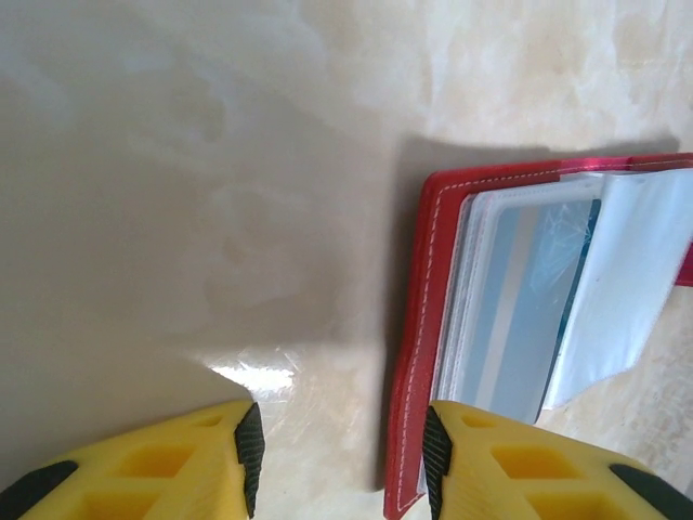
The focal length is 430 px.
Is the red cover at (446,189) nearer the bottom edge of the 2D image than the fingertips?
No.

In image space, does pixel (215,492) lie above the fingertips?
No.

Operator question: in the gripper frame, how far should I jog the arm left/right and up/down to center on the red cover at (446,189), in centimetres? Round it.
Go 2 cm to the right and 5 cm up.

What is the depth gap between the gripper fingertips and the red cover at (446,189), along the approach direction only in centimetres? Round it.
Still 2 cm.

